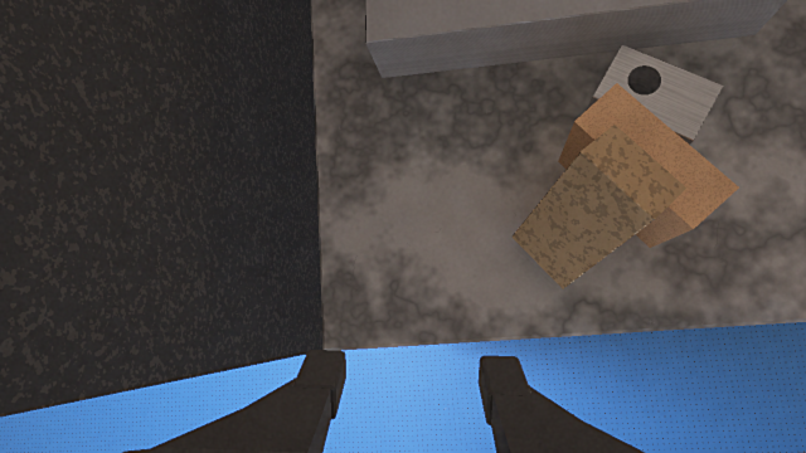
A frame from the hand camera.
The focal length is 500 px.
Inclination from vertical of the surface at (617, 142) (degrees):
65
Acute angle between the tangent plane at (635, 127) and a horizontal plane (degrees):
0
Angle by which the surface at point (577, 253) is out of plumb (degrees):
25
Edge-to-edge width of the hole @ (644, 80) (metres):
0.019
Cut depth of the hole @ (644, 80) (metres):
0.024
